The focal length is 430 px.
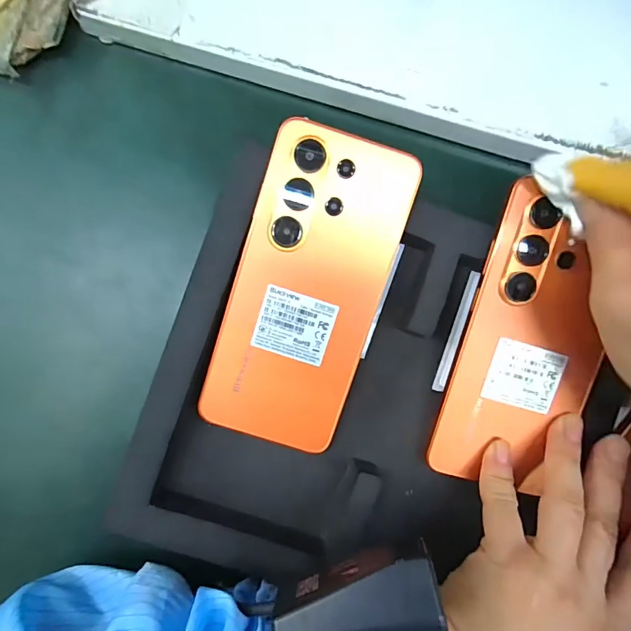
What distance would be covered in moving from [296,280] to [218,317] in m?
0.047

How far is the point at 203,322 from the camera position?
22.8cm

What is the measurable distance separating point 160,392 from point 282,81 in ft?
0.619

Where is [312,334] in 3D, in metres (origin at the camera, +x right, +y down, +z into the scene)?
(-0.002, 0.010, 0.232)

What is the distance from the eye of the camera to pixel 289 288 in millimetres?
227

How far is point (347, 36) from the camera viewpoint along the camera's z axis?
0.249 m

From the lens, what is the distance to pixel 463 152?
25.6 centimetres

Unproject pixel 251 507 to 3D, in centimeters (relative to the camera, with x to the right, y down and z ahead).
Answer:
(-3.5, 10.6, 23.4)

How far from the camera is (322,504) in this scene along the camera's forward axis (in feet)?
0.785

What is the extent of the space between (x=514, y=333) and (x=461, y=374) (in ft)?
0.117

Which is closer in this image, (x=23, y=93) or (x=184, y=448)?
(x=184, y=448)

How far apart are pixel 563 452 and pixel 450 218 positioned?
13.9 cm

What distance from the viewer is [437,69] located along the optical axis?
9.95 inches

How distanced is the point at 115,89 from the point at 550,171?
0.252 meters

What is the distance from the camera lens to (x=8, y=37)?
244 millimetres

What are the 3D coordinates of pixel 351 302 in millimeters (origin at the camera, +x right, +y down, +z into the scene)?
(19, -7, 229)

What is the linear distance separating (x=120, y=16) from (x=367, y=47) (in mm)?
142

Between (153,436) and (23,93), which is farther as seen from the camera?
(23,93)

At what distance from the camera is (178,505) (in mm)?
225

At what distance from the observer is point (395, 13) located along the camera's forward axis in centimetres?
25.3

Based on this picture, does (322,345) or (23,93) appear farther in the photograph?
(23,93)
